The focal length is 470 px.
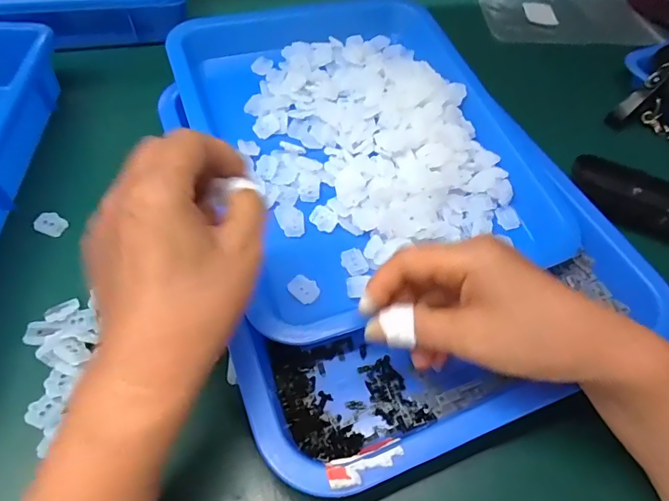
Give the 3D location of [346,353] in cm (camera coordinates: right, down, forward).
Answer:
(0.8, 7.0, 32.0)

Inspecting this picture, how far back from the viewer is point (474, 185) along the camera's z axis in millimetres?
392

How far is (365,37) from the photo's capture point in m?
0.51

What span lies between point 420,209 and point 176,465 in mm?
243

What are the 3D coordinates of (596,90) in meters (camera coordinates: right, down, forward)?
(0.306, -0.188, 0.540)

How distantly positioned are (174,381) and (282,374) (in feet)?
0.37

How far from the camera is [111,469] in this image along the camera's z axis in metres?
0.18

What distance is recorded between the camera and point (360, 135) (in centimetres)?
40.7

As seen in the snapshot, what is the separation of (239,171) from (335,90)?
0.692 feet

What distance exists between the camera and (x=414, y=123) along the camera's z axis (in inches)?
16.20

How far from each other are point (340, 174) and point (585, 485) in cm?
26.9

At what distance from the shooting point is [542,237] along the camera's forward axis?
379 mm

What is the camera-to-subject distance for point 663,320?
322 mm

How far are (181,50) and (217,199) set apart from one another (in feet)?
0.76

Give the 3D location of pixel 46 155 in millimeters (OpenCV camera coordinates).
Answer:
(-248, -83, 411)

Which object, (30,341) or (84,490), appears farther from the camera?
(30,341)

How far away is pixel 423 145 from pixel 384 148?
3.4 cm

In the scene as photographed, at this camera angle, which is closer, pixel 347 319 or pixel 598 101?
pixel 347 319

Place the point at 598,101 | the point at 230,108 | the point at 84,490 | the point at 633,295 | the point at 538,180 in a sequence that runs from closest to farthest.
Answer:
the point at 84,490 → the point at 633,295 → the point at 538,180 → the point at 230,108 → the point at 598,101

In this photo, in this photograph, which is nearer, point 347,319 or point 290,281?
point 347,319

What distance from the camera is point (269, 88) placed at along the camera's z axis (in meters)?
0.44

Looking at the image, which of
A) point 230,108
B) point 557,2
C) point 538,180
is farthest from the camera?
point 557,2

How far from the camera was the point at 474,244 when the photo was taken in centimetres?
24.7
